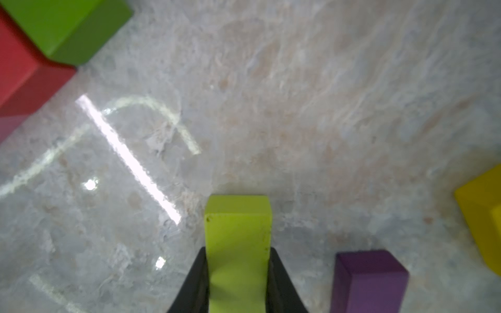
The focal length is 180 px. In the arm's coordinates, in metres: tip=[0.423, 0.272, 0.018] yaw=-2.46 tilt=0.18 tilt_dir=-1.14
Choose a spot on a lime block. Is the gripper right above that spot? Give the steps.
Lime block: pixel (239, 222)
Spot straight below the gripper: (240, 256)
Offset right in the picture ≈ -0.002 m
Offset up in the picture ≈ 0.028 m
Picture right, in the arm's axes = (cos(yaw), sin(yaw)) = (cos(-2.46), sin(-2.46)) = (-0.777, -0.630)
Picture up, in the arm's axes = (-sin(yaw), cos(yaw)) = (0.630, -0.777)
Move = offset right * picture right + offset up * picture up = -0.002 * (-0.777, -0.630) + 0.028 * (0.630, -0.777) = (0.019, -0.020) m
New position = tip + move = (0.423, 0.272) + (0.019, -0.020) = (0.442, 0.252) m
Distance to move = sqrt(0.019^2 + (-0.020)^2) = 0.028 m
Lined up (within 0.02 m)? 0.028 >= 0.02, so no
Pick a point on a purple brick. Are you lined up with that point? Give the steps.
Purple brick: pixel (368, 281)
Spot straight below the gripper: (240, 256)
Offset right in the picture ≈ 0.066 m
Offset up in the picture ≈ -0.006 m
Picture right, in the arm's axes = (cos(yaw), sin(yaw)) = (cos(-2.46), sin(-2.46)) = (-0.777, -0.630)
Picture up, in the arm's axes = (-sin(yaw), cos(yaw)) = (0.630, -0.777)
Move = offset right * picture right + offset up * picture up = 0.066 * (-0.777, -0.630) + (-0.006) * (0.630, -0.777) = (-0.055, -0.037) m
New position = tip + move = (0.423, 0.272) + (-0.055, -0.037) = (0.368, 0.235) m
Distance to move = sqrt((-0.055)^2 + (-0.037)^2) = 0.066 m
Lined up (within 0.02 m)? 0.066 >= 0.02, so no
